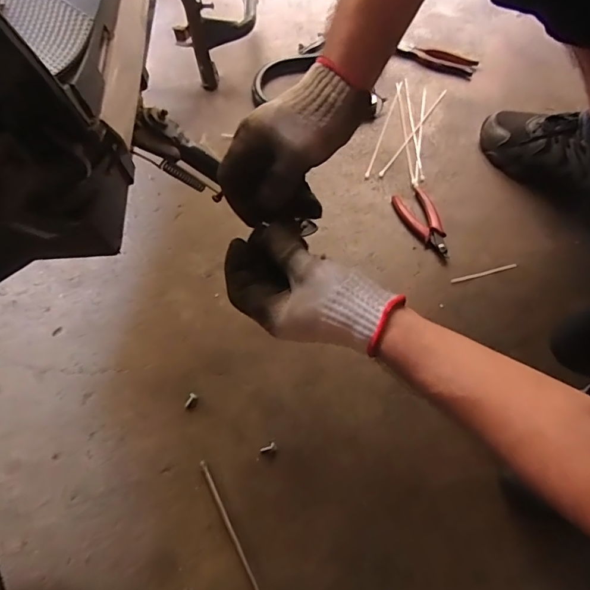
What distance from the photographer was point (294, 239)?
0.347 meters

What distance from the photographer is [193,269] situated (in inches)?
22.92

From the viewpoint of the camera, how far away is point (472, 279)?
1.803ft

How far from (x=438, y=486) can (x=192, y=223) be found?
45.6cm

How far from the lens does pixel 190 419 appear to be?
47.4cm

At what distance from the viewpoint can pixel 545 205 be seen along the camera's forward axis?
60.9cm

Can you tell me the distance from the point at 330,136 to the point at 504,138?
17.17 inches

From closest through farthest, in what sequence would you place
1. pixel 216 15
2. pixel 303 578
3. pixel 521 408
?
pixel 521 408 < pixel 303 578 < pixel 216 15

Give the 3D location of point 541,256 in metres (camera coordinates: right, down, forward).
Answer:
(0.338, -0.053, 0.565)

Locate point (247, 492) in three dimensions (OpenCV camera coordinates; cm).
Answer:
(-4.7, 19.9, 43.1)

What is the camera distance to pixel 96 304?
558 mm

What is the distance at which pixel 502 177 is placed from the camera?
0.639m

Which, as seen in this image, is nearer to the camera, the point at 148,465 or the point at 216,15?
the point at 148,465

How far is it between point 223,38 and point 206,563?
773 mm

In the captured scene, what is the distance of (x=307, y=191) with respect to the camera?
36.9 cm

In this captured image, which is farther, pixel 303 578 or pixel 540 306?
pixel 540 306

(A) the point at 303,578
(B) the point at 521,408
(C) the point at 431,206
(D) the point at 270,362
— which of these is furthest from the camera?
(C) the point at 431,206

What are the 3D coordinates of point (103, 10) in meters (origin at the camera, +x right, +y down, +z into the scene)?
(-0.119, -0.177, 0.272)

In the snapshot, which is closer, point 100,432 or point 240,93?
point 100,432

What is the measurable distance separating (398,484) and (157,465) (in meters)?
0.252

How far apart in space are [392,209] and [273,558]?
0.462 metres

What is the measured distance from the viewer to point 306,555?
1.329 feet

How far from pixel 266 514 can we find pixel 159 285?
1.028 feet
